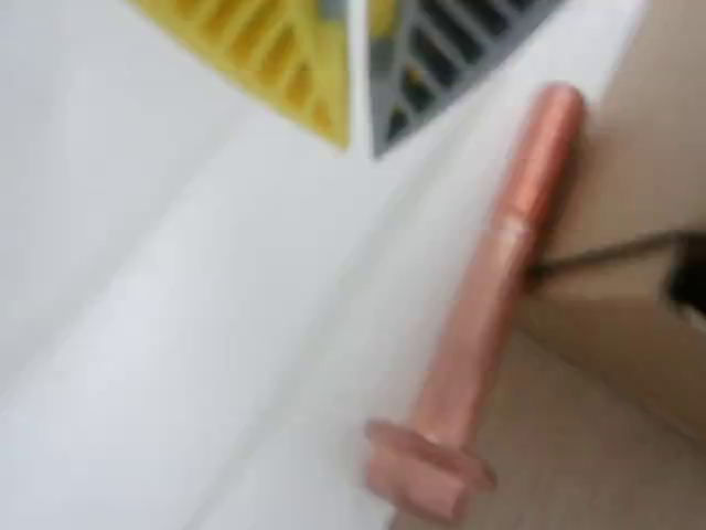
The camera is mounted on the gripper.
Need depth of the point at (676, 440) from the camera. (in m)

0.13 meters

what is distance of the point at (630, 433) to the camera
(in m)

0.13 meters

I need the actual distance from the point at (630, 433) to the point at (676, 440), not the on-screen one. (in m)

0.01 meters

